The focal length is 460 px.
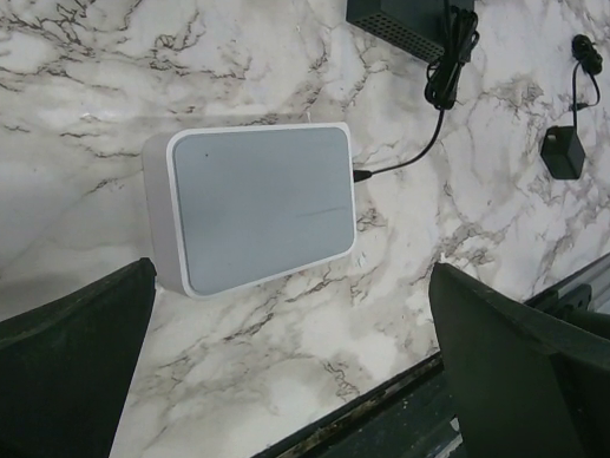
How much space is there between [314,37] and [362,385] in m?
0.212

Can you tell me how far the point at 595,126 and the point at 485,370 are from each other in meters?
0.596

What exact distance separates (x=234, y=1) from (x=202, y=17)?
2.0 cm

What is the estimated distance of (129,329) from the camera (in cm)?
13.0

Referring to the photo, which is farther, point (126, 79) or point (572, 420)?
point (126, 79)

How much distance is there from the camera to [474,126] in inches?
14.56

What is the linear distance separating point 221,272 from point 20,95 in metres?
0.097

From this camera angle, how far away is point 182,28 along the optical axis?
0.643 ft

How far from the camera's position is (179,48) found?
196 mm

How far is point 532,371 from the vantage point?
0.082 m

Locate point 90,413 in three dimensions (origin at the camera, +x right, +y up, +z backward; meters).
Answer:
(-0.050, -0.043, -0.109)

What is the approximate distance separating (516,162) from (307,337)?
283 millimetres

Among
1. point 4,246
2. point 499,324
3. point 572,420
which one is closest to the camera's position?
point 572,420

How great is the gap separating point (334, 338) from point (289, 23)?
17.7cm

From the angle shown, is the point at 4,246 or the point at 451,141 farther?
the point at 451,141

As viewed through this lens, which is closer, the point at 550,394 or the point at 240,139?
the point at 550,394

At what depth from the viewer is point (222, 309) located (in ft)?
0.726

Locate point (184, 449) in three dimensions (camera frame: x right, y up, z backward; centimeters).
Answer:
(-5.5, -10.1, -21.4)

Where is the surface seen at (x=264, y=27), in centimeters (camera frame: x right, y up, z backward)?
(-2.0, 9.9, -22.5)

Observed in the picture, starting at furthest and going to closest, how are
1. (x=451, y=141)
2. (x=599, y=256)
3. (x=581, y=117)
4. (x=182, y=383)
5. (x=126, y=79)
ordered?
(x=599, y=256), (x=581, y=117), (x=451, y=141), (x=182, y=383), (x=126, y=79)

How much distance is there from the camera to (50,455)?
9.3cm

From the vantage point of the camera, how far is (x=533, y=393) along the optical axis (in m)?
0.082

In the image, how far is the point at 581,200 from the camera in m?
0.558
